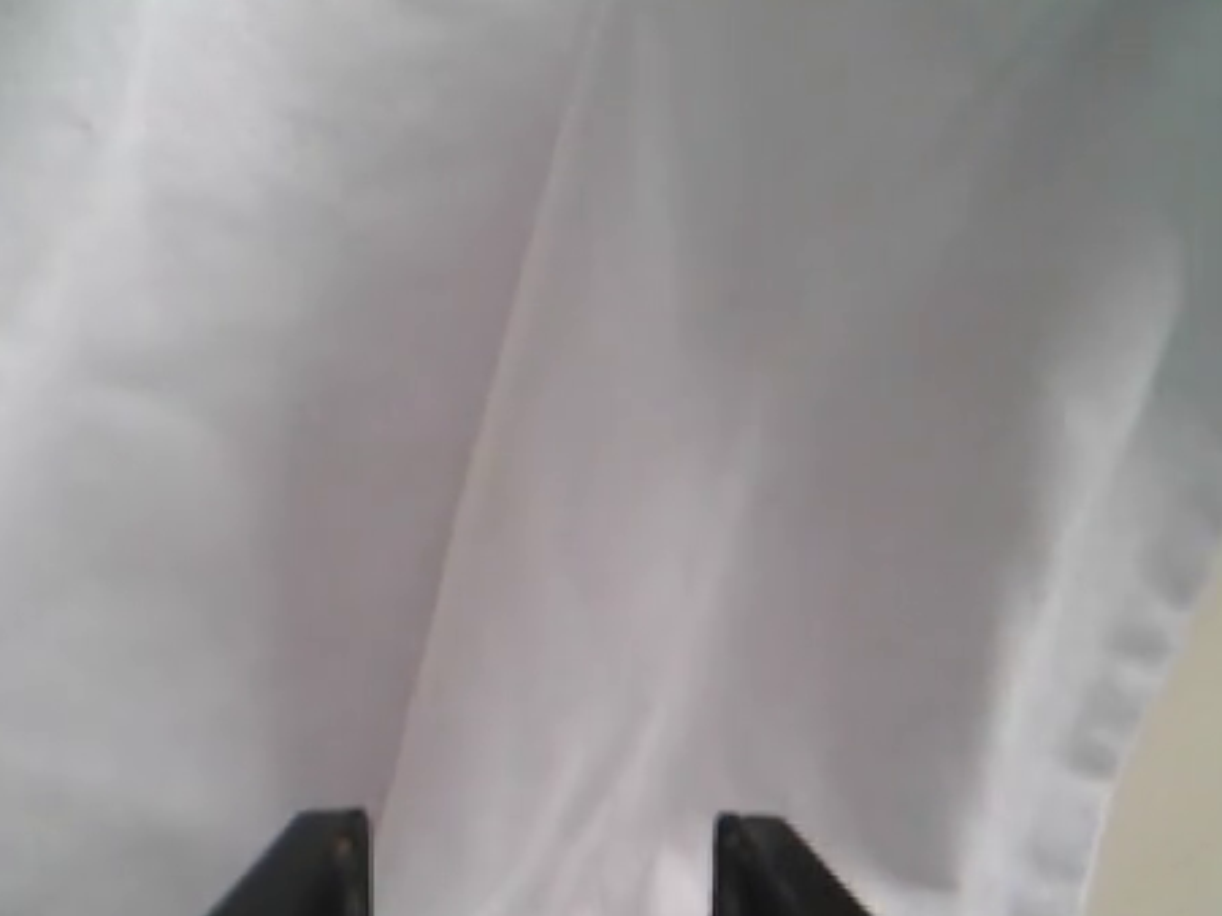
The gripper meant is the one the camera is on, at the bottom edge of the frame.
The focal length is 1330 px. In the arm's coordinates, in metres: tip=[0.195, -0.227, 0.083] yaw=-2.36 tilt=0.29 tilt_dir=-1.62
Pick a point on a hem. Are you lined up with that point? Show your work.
Hem: pixel (1101, 754)
Spot straight below the gripper: (421, 656)
Offset right in the image ≈ 0.122 m
Offset up in the image ≈ -0.024 m
Image right, in the arm's axes = (cos(yaw), sin(yaw)) = (cos(-2.36), sin(-2.36)) = (-0.710, -0.704)
Image up, in the arm's axes = (-sin(yaw), cos(yaw)) = (0.704, -0.710)
Move = offset right · image right + offset up · image up = 0.122 · (-0.710, -0.704) + (-0.024) · (0.704, -0.710) = (-0.104, -0.069) m
Goal = tip + move = (0.195, -0.227) + (-0.104, -0.069) = (0.091, -0.296) m
Length of the move = √((-0.104)² + (-0.069)²) = 0.125 m
Lined up (within 0.02 m)? 0.125 ≥ 0.02, so no
